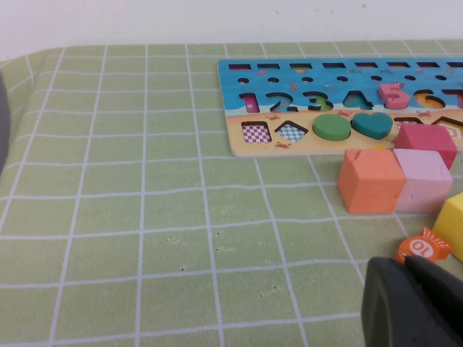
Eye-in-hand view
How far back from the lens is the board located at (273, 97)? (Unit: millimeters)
approx. 461 millimeters
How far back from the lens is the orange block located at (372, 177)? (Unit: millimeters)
approx. 315 millimeters
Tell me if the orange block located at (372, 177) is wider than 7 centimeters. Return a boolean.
false
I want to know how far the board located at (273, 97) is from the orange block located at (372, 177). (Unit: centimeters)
approx. 17.8 centimeters
